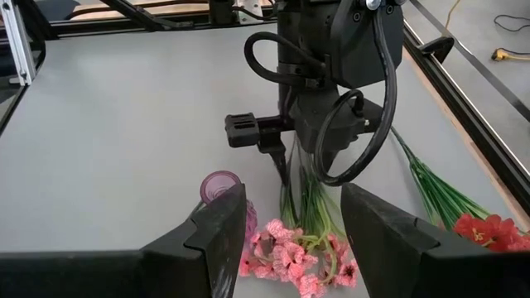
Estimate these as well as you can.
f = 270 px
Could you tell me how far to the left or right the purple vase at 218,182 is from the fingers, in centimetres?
left 5.8

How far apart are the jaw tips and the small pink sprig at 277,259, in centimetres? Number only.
19.6

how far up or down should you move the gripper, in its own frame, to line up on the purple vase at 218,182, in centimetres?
down 5.8

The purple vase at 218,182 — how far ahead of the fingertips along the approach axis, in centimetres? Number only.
12.5

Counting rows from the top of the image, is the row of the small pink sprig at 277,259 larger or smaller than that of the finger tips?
larger

